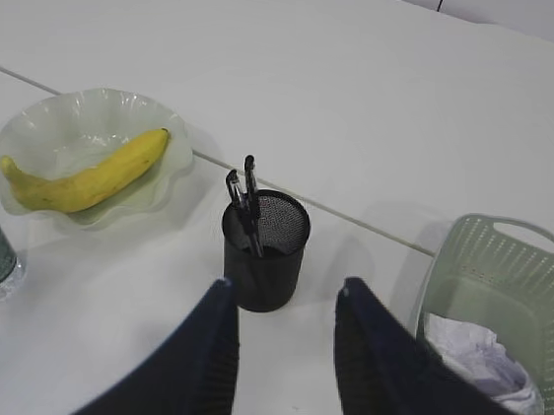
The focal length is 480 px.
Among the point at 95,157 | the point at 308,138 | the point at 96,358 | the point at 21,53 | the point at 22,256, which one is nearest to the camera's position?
the point at 96,358

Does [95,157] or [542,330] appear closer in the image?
[542,330]

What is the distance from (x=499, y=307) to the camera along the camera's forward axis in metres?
0.53

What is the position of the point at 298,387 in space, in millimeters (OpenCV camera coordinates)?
(20, 169, 463)

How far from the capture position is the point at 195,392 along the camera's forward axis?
0.240 ft

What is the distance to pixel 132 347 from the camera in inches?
18.79

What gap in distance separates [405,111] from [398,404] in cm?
71.5

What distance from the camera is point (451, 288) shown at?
0.54 meters

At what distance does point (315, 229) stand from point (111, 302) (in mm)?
240

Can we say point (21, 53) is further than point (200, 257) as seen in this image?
Yes

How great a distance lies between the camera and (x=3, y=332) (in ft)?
1.57

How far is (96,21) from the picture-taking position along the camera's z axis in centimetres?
83.3

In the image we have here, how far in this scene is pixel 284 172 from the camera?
640 mm

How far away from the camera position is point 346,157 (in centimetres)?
66.7

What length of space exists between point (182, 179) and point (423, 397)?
569mm

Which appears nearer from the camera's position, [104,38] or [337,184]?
[337,184]

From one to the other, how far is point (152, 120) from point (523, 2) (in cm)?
70.6

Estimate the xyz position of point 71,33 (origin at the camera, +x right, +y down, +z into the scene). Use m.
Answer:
(-0.339, -0.289, 0.805)

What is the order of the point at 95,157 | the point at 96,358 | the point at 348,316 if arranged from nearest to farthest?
the point at 348,316, the point at 96,358, the point at 95,157

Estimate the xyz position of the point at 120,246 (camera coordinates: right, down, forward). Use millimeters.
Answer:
(-174, 44, 549)

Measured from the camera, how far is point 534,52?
86.7 centimetres

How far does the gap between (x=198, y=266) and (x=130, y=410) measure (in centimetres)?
47.6

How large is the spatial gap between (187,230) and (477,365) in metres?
0.33
